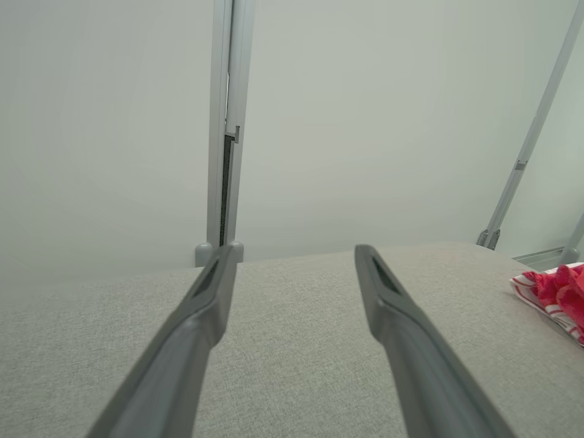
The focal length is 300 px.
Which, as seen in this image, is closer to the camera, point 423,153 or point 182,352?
point 182,352

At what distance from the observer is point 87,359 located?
0.220 metres

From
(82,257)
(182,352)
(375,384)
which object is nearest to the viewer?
(182,352)

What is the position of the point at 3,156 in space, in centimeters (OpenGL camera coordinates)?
(-46.5, 10.1, -48.6)

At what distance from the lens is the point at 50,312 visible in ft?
0.877

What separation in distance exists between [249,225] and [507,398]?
1.905 feet

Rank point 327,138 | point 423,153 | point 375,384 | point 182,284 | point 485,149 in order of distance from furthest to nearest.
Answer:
point 485,149 > point 423,153 > point 327,138 > point 182,284 > point 375,384

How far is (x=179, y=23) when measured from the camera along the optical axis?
0.513 meters

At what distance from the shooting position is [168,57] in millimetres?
526

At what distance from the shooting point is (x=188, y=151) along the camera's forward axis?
59.9 centimetres

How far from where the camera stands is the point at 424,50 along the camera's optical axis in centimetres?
71.7

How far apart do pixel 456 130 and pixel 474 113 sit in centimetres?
7.8

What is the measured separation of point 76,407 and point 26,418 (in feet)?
0.089

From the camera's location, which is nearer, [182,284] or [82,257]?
[182,284]

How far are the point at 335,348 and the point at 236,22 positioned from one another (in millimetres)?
565

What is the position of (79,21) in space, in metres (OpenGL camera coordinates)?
(-0.321, 0.300, -0.461)

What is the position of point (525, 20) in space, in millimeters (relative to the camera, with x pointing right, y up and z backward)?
(655, 559, -803)

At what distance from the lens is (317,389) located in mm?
215

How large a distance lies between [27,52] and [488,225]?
136.0cm

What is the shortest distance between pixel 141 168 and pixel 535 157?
49.92 inches

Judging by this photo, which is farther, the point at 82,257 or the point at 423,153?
the point at 423,153

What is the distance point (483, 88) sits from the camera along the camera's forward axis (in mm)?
839

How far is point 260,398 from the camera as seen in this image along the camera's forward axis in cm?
20.3
